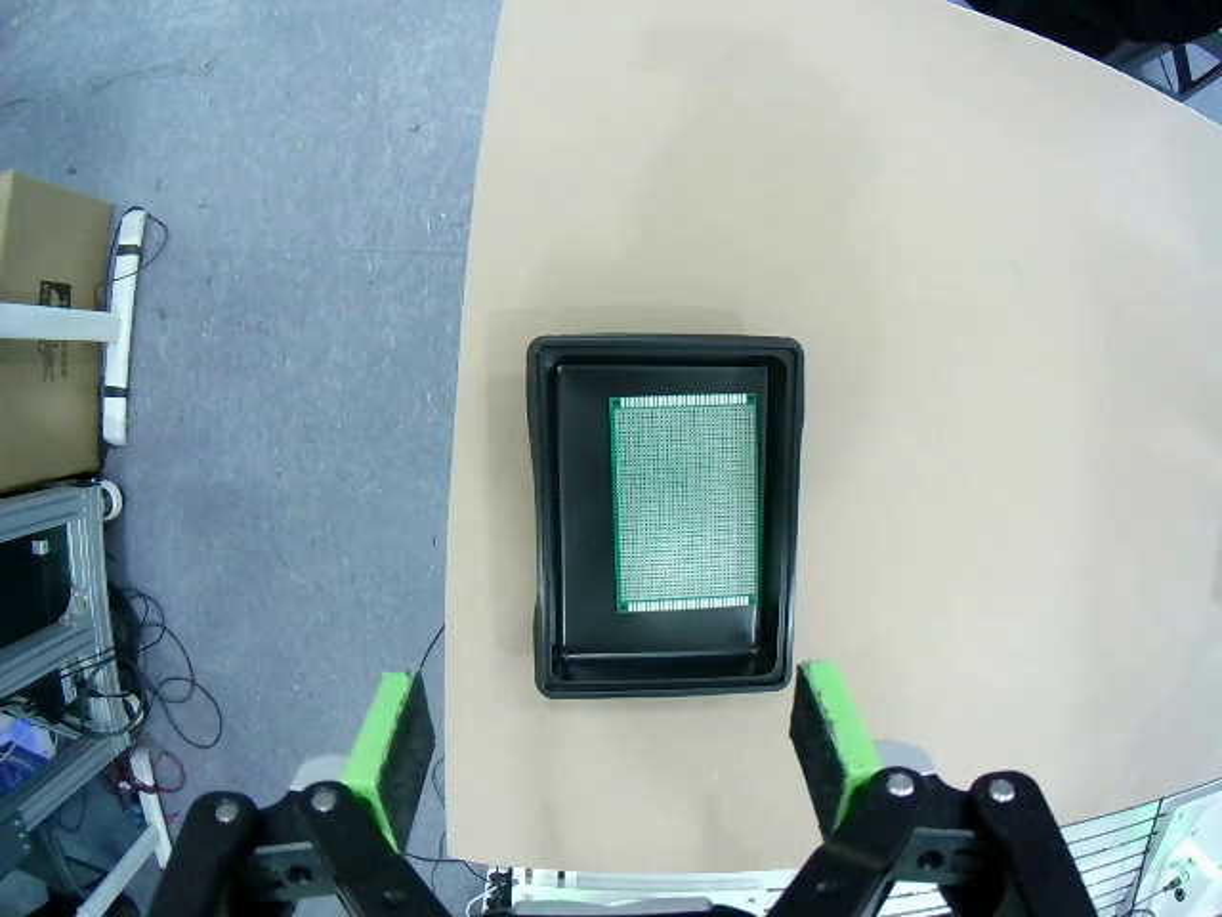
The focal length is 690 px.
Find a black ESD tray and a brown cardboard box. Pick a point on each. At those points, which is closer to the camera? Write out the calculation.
Black ESD tray: at (596, 650), depth ~ 38.2 cm
Brown cardboard box: at (52, 228), depth ~ 94.0 cm
Depths: 38.2 < 94.0
Answer: black ESD tray
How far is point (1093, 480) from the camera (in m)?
0.385
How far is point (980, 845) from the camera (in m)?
0.083
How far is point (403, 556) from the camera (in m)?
1.257
